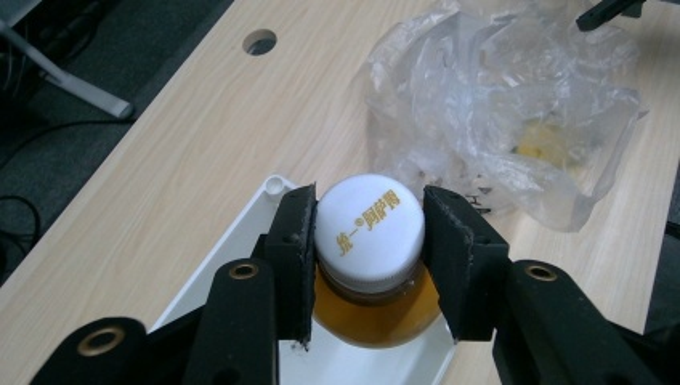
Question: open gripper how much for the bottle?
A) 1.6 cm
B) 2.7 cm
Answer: B

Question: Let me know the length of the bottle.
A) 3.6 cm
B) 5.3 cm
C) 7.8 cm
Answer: B

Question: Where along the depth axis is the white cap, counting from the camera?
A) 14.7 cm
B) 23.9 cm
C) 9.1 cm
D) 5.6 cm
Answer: C

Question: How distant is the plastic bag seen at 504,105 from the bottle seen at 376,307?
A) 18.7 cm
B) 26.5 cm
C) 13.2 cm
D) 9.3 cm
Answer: B

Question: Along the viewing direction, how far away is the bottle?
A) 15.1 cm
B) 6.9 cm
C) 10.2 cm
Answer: C

